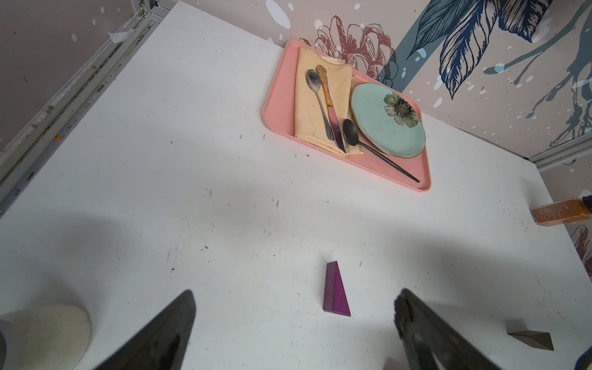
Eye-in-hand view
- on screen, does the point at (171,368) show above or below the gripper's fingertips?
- Below.
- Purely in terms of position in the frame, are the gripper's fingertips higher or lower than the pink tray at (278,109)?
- Lower.
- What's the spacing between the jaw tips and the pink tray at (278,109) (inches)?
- 13.8 in.
